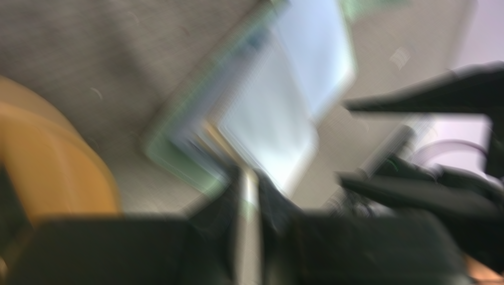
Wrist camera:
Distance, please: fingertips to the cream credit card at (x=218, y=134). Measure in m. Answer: 0.037
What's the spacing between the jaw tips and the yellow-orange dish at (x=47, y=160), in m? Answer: 0.093
